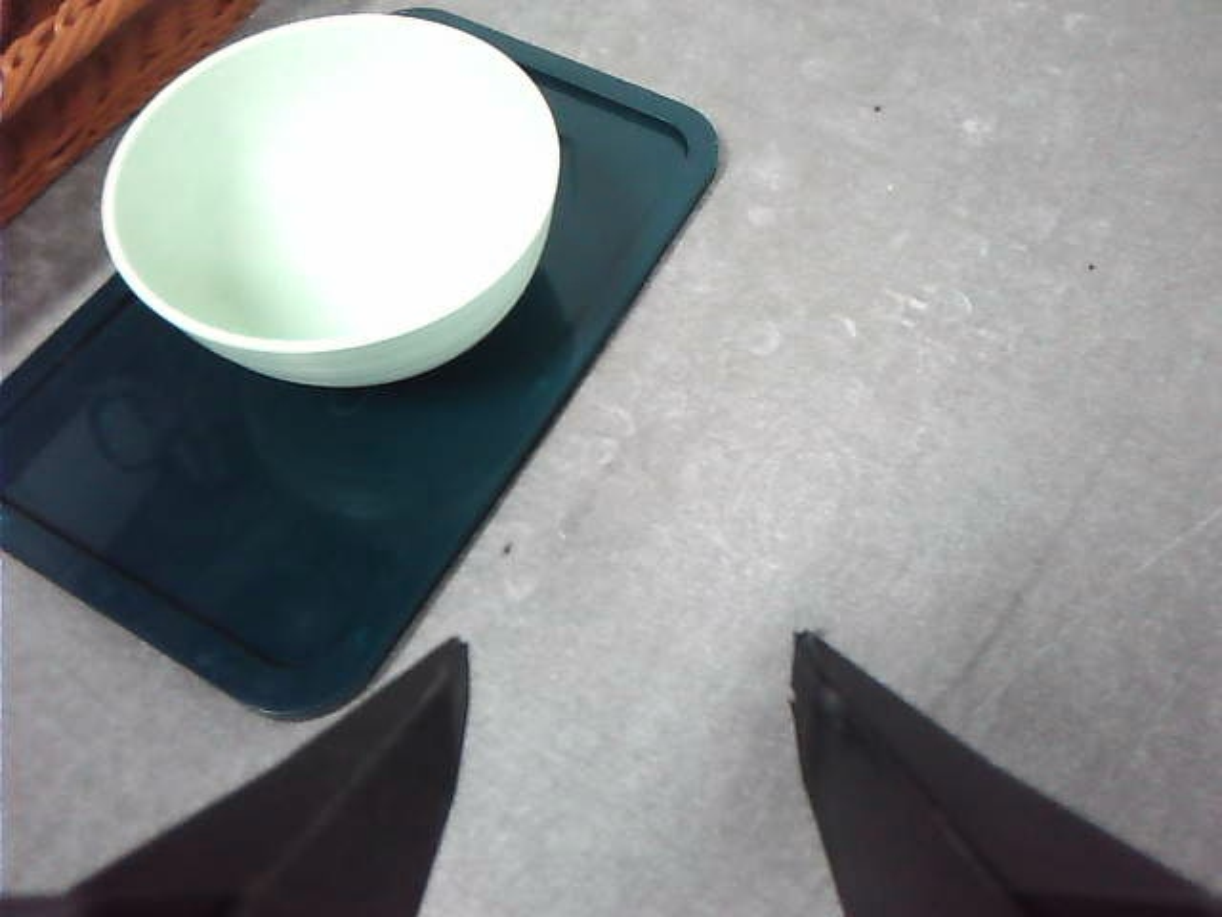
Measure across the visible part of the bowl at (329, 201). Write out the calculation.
Actual size ~ 13.4 cm
Edges: (109, 165), (547, 227)
Size in the image = sqrt((547 - 109)**2 + (227 - 165)**2) = 442 px
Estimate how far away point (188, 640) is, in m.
0.248
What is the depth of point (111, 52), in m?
0.318
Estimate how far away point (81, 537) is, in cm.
26.6
